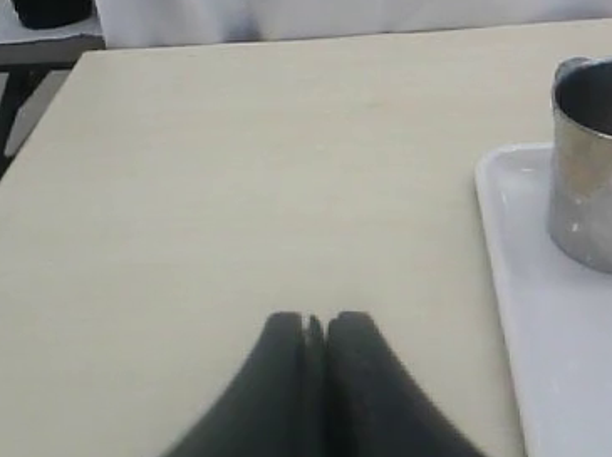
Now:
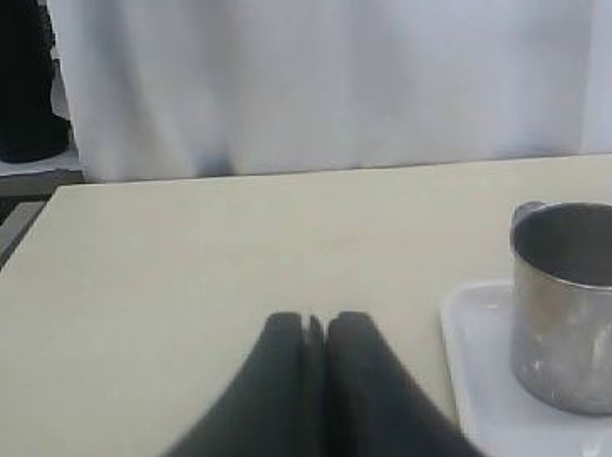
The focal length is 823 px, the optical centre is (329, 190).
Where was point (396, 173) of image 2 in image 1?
[430, 38]
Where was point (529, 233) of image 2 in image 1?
[572, 89]
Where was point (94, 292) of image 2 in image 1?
[123, 156]
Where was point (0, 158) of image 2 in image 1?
[24, 23]
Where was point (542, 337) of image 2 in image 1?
[582, 197]
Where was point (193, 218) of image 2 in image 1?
[221, 84]
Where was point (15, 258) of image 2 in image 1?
[43, 123]
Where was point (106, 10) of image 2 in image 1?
out of view
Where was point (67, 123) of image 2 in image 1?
out of view
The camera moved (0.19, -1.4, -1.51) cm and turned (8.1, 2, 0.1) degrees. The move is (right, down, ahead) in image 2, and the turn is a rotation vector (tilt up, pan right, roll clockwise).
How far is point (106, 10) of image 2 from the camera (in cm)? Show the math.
Match in image 1: out of view, so can't triangulate
Depth ≈ 67.6 cm
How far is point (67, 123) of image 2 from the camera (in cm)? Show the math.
Match in image 1: out of view, so can't triangulate
Depth ≈ 85.5 cm
